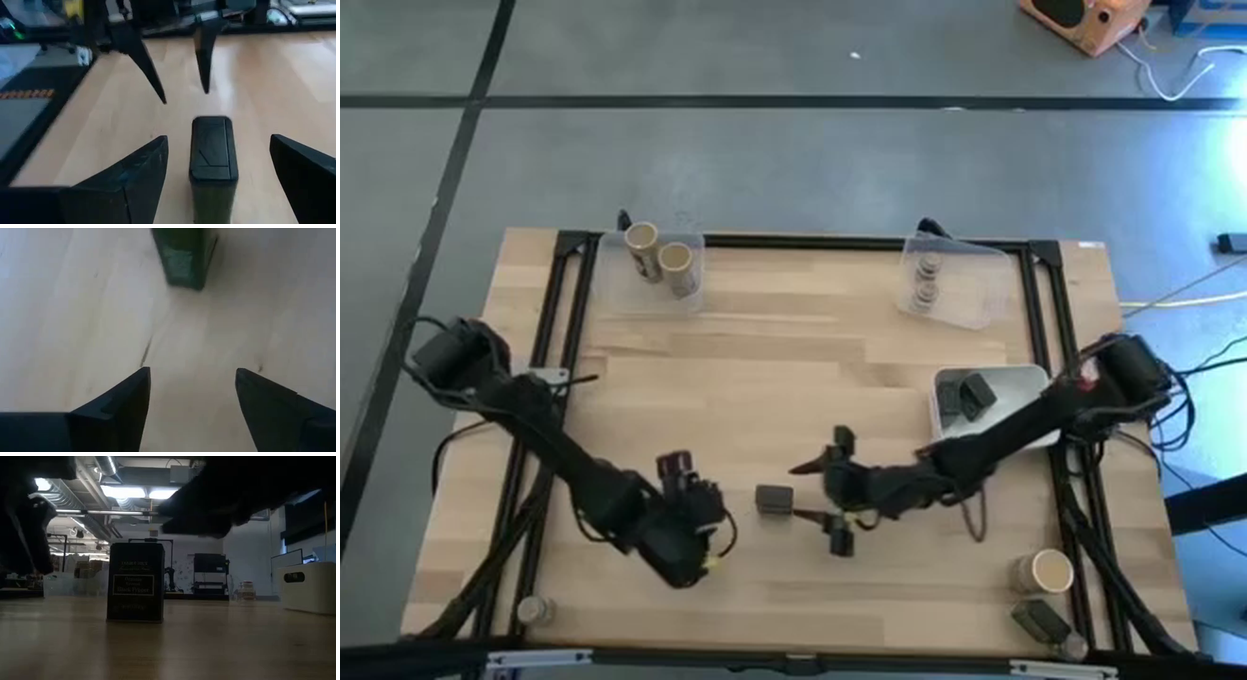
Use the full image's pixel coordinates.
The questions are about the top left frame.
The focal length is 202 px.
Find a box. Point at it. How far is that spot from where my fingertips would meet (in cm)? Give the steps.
Where the fingertips would meet: pixel (217, 146), depth ≈ 10.9 cm
Box: pixel (213, 155), depth ≈ 12.5 cm
Ahead = object depth - fingertip depth = 12.5 - 10.9 = 1.6 cm
Right of the fingertips ≈ -0.1 cm
Down from the fingertips ≈ 0.9 cm
Total distance = √(ahead² + right² + down²) = √(1.6² + (-0.1)² + 0.9²) = 1.8 cm
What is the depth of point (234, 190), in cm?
12.2
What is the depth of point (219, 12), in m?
0.203
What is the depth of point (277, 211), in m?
0.183
